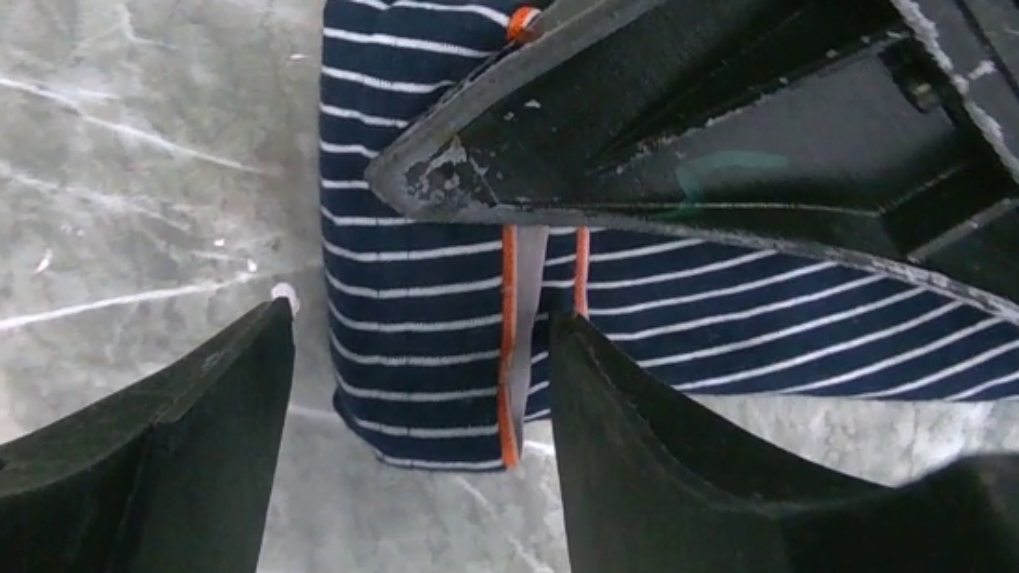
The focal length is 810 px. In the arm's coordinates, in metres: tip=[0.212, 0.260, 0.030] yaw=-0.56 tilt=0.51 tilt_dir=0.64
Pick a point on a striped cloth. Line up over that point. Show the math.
Striped cloth: pixel (741, 320)
Spot straight below the gripper: (414, 320)
Offset right in the picture ≈ 0.067 m
Offset up in the picture ≈ -0.007 m
Picture right, in the arm's axes = (cos(yaw), sin(yaw)) = (cos(-0.56), sin(-0.56)) = (0.847, -0.531)
Picture up, in the arm's axes = (-sin(yaw), cos(yaw)) = (0.531, 0.847)
Move = offset right × picture right + offset up × picture up = 0.067 × (0.847, -0.531) + (-0.007) × (0.531, 0.847) = (0.053, -0.042) m
Goal = tip + move = (0.212, 0.260) + (0.053, -0.042) = (0.265, 0.218) m
Length of the move = √(0.053² + (-0.042)²) = 0.068 m
Lined up before moving (within 0.02 m)? 0.068 ≥ 0.02, so no
